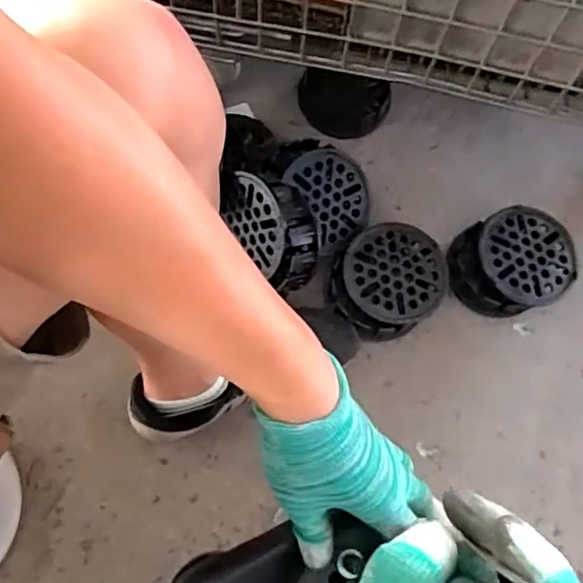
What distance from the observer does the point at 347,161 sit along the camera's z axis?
75.0 centimetres

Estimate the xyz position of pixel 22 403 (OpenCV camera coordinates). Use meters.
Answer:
(-0.337, 0.140, 0.719)

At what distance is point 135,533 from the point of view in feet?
2.25

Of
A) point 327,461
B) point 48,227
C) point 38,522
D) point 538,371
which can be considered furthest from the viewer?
point 538,371

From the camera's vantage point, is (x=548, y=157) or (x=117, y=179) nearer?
(x=117, y=179)

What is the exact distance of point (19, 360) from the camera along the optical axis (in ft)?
1.28

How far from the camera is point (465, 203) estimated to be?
2.677 ft

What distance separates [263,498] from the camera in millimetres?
696

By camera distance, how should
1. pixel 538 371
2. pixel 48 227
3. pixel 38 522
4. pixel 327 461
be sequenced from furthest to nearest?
pixel 538 371
pixel 38 522
pixel 327 461
pixel 48 227

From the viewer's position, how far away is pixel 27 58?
21.0 centimetres

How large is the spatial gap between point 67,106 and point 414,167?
0.68 metres

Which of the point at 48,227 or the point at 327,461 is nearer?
the point at 48,227

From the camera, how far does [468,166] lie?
2.723 ft

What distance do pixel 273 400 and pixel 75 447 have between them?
489 millimetres

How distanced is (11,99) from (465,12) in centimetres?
49.2

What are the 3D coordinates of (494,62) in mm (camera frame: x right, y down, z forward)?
(216, -244, 610)

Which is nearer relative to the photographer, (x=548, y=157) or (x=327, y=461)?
(x=327, y=461)

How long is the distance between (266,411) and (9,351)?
6.99 inches

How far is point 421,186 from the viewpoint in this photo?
32.48 inches

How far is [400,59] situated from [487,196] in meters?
0.24

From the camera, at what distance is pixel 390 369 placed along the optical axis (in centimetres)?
74.7

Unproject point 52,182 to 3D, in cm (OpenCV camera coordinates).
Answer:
(-9.4, -4.2, 22.5)

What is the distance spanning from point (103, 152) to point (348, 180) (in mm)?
548
